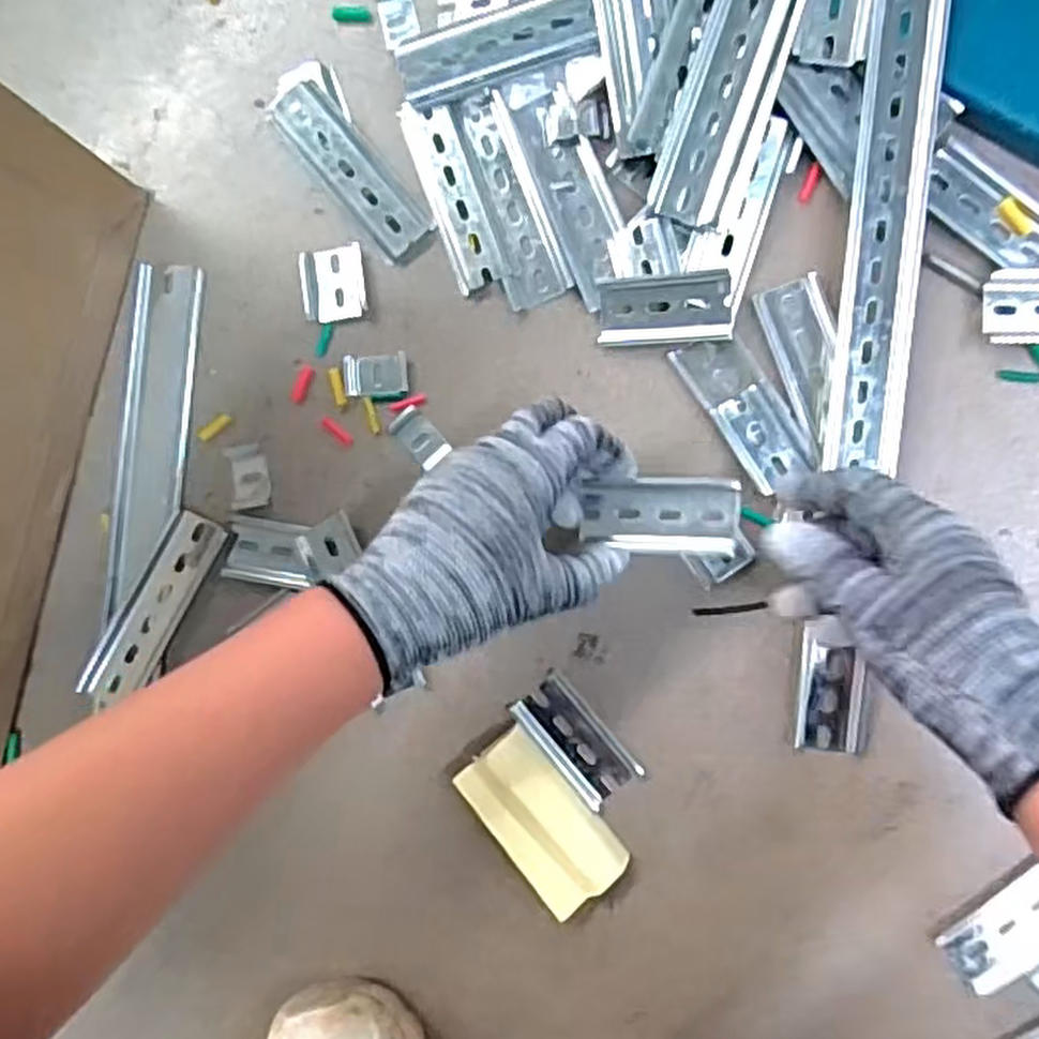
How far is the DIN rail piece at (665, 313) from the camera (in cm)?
44.6
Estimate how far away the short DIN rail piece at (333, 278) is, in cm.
47.8
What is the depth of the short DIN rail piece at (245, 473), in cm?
48.0
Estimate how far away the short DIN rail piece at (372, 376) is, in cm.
47.2
